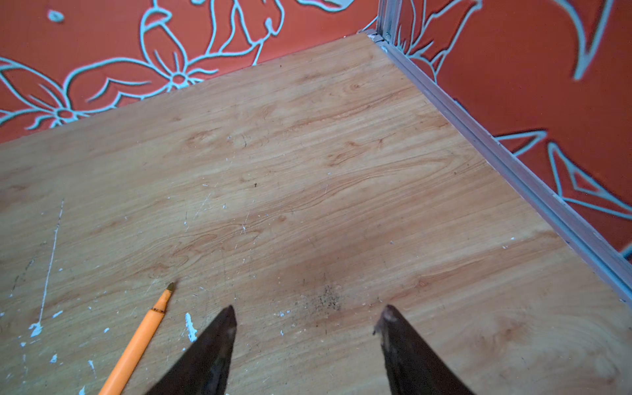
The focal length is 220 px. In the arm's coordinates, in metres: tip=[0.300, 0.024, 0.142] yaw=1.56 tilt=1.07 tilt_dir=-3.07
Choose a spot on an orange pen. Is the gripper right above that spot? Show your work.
Orange pen: pixel (137, 341)
Going straight down, the gripper lands at: (328, 334)
Gap right in the image: about -0.177 m
Gap up in the image: about -0.004 m
Image right, in the arm's axes = (cos(yaw), sin(yaw)) = (cos(1.56), sin(1.56)) = (0.011, 1.000)
Image up, in the arm's axes = (-sin(yaw), cos(yaw)) = (-1.000, 0.011)
Move = gap right * image right + gap up * image up = -0.177 * (0.011, 1.000) + (-0.004) * (-1.000, 0.011) = (0.002, -0.177) m
Target = tip + move = (0.300, 0.024) + (0.002, -0.177) = (0.302, -0.153) m
Distance to move = sqrt(0.002^2 + (-0.177)^2) = 0.177 m
Lined up (within 0.02 m)? 0.177 >= 0.02, so no
